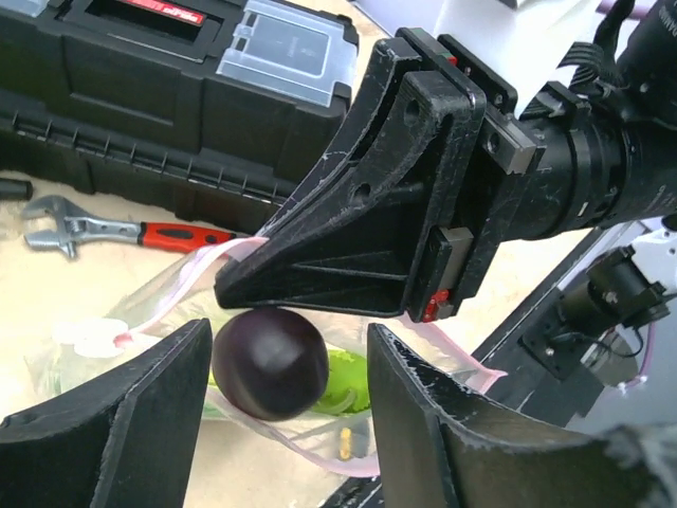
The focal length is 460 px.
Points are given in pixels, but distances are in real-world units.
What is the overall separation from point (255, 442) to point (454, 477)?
412 millimetres

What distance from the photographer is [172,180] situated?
44.0 cm

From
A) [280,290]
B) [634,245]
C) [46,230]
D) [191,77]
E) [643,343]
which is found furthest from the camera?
[643,343]

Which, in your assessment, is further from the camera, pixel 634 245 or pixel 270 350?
pixel 634 245

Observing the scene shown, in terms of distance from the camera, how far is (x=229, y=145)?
43.0 cm

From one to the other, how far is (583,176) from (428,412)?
0.431 feet

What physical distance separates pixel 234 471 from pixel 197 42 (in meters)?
0.39

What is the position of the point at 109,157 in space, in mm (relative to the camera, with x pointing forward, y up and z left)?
(424, 93, 221)

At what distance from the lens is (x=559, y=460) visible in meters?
0.04

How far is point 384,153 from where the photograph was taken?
0.509 ft

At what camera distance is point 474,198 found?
0.531 ft

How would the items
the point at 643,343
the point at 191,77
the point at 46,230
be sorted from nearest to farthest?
the point at 191,77 < the point at 46,230 < the point at 643,343

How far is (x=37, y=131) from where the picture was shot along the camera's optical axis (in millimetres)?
412

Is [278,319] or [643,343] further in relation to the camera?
[643,343]

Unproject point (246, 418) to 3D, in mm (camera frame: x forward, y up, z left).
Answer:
(181, -66, 37)

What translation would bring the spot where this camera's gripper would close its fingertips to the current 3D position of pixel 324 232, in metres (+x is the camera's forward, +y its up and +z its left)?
(0.022, 0.033, -0.011)

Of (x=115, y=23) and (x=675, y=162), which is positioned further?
(x=115, y=23)

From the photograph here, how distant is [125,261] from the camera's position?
487 mm

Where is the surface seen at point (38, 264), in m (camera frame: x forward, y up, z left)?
(0.455, -0.010, 0.315)

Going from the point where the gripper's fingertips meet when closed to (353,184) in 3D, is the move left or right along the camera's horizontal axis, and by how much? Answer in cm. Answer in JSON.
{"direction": "right", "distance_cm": 2.2}

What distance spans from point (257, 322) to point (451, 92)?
0.10 metres

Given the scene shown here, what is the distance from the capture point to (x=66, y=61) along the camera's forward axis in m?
0.37

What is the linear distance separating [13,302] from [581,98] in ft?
1.62

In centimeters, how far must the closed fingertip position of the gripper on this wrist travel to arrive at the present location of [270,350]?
2.5

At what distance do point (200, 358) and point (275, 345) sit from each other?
0.04 m

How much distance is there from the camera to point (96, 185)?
0.50 metres

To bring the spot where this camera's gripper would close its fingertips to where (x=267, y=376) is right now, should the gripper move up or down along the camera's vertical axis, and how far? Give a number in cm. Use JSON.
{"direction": "down", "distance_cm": 2.0}
